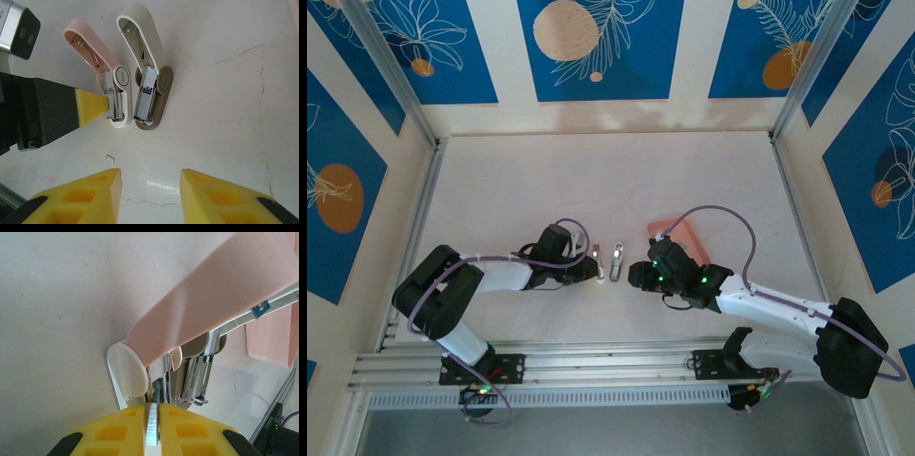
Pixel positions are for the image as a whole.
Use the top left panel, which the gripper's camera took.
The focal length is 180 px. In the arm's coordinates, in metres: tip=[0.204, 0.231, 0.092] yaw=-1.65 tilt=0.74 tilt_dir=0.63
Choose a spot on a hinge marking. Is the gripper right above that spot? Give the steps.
Hinge marking: pixel (122, 75)
Where the gripper would land: (198, 155)
Gap right in the image ~ -0.077 m
Gap up in the image ~ 0.079 m
Image right, in the arm's axes = (cos(yaw), sin(yaw)) = (cos(-1.65), sin(-1.65)) = (-0.079, -0.997)
Image up, in the arm's axes = (-sin(yaw), cos(yaw)) = (0.997, -0.079)
Move = gap right * image right + gap up * image up = -0.077 * (-0.079, -0.997) + 0.079 * (0.997, -0.079) = (0.085, 0.071) m
Target = tip + move = (0.204, 0.231) + (0.085, 0.071) = (0.289, 0.302) m
Distance to move = sqrt(0.085**2 + 0.071**2) = 0.111 m
Lined up (within 0.02 m)? 0.111 >= 0.02, so no
